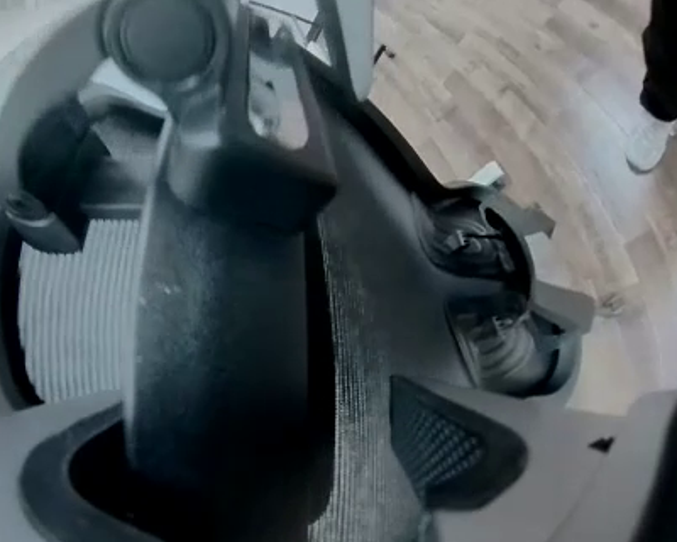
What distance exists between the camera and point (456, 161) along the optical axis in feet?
3.303

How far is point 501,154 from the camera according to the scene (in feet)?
2.792

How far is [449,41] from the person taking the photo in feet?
3.104

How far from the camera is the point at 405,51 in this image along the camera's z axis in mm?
1165

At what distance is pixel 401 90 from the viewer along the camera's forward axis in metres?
1.217

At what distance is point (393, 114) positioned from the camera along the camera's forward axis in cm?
127.9
